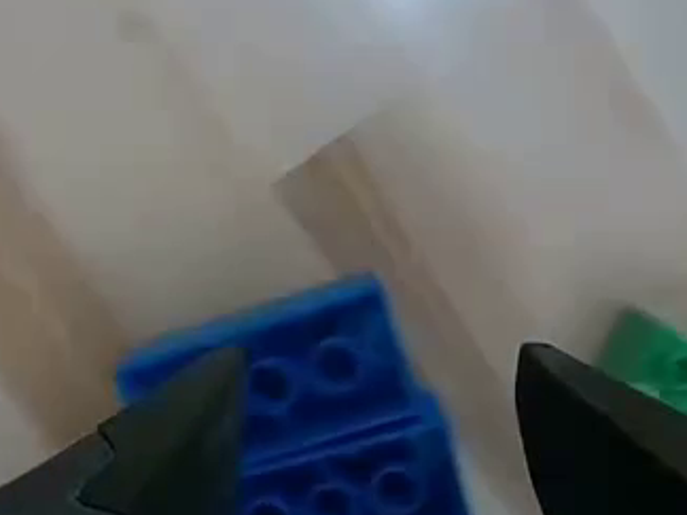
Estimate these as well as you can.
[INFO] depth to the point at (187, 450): 0.08 m.
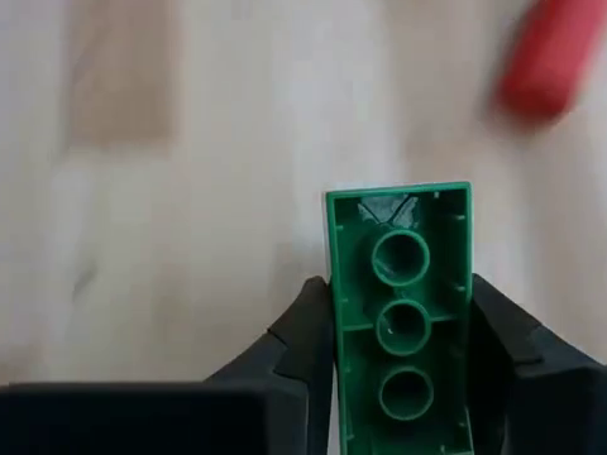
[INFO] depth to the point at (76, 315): 0.17 m.
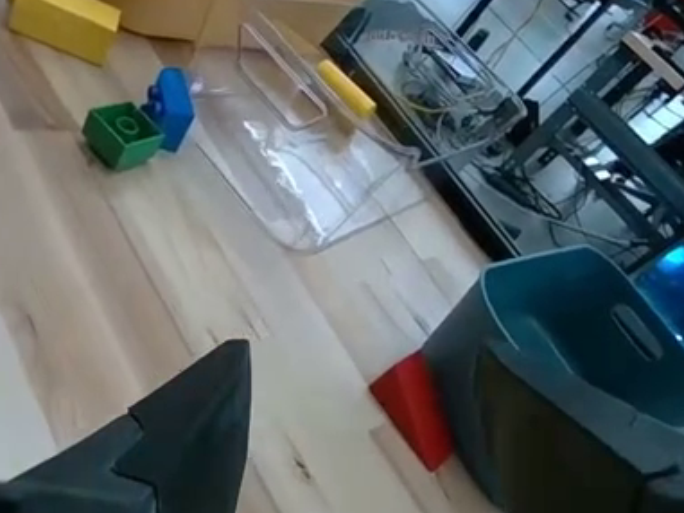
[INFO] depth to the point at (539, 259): 0.42 m.
